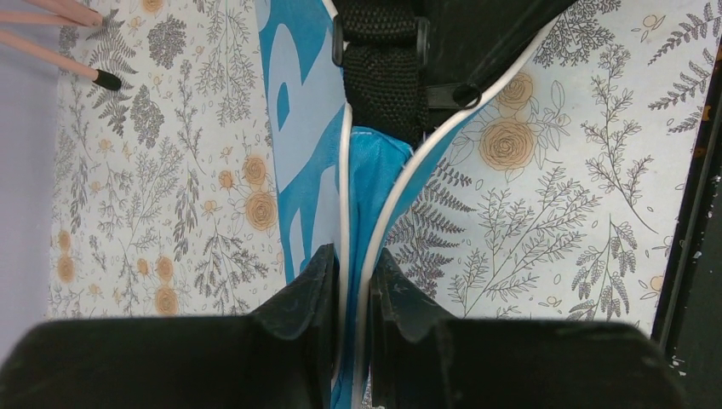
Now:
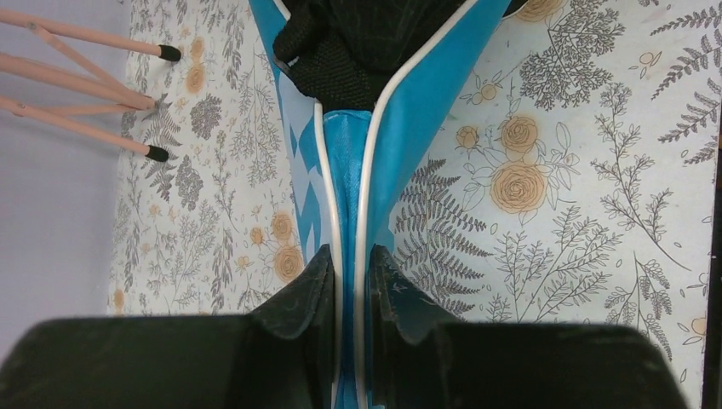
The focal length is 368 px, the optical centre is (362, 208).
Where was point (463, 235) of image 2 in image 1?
[448, 189]
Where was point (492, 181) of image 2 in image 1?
[482, 137]
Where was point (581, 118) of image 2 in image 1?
[577, 78]
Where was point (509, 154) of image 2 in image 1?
[502, 110]
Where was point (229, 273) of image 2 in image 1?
[194, 217]
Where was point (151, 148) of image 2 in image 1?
[100, 74]
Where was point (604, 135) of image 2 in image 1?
[598, 97]
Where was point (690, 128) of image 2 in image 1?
[679, 97]
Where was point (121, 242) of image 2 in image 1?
[65, 179]
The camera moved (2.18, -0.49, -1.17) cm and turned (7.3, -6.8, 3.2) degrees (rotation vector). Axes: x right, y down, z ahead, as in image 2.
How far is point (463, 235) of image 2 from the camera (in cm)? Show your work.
Same point in image 1: (448, 189)
Lens distortion: small
Corrected for the turn = (448, 189) rotated by (-7.3, 6.8, -3.2) degrees = (496, 230)
Disparity in x = 496 − 463 = 33 px
Pixels from centre = 496 − 362 = 134 px
Depth = (focal length × move right − pixels from centre × move ahead) / disparity = (368 × 2.18 − 134 × (-1.17)) / 33 = (802.24 − (-156.78)) / 33 = 959.02 / 33 = 29.1 cm
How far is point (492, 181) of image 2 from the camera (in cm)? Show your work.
Same point in image 1: (482, 137)
Lens distortion: small
Corrected for the turn = (482, 137) rotated by (-7.3, 6.8, -3.2) degrees = (527, 175)
Disparity in x = 527 − 492 = 35 px
Pixels from centre = 527 − 362 = 165 px
Depth = (focal length × move right − pixels from centre × move ahead) / disparity = (368 × 2.18 − 165 × (-1.17)) / 35 = (802.24 − (-193.05)) / 35 = 995.29 / 35 = 28.4 cm
